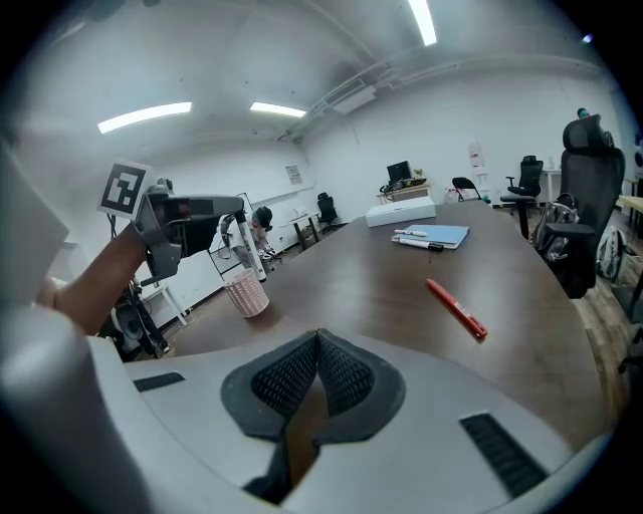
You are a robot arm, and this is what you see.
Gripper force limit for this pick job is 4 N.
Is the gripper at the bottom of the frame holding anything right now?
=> No, nothing.
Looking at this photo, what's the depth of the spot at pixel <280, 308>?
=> It's about 349 mm away.
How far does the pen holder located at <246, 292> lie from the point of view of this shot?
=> The camera is 335 mm from the pen holder located at <246, 292>.
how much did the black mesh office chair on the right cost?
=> Can't tell from a photo.
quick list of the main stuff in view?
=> Pens, a notebook, a white box, a pink cup, a table, office chairs, a monitor, another gripper and an arm.
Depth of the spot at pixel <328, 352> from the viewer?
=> Roughly 90 mm from the viewpoint.
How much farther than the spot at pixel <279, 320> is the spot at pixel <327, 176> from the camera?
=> 3952 mm more distance.
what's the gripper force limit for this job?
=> The gripper force limit is 4 N.
